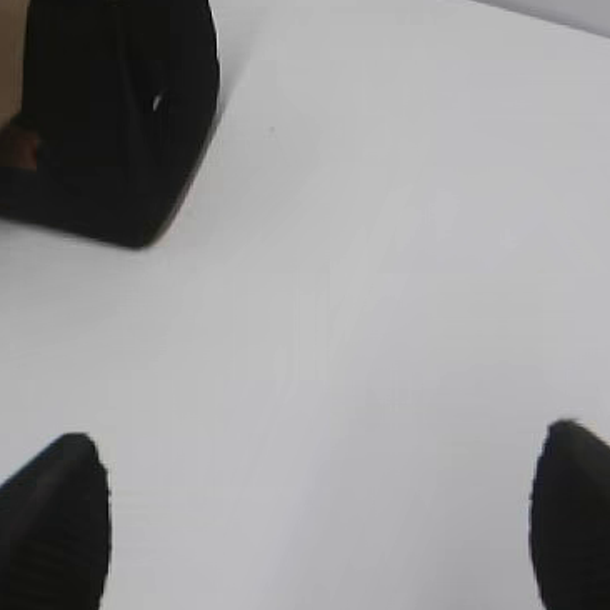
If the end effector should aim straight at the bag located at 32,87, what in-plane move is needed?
15.2 cm to the left and 0.5 cm up

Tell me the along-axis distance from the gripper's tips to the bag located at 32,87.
36.5 cm

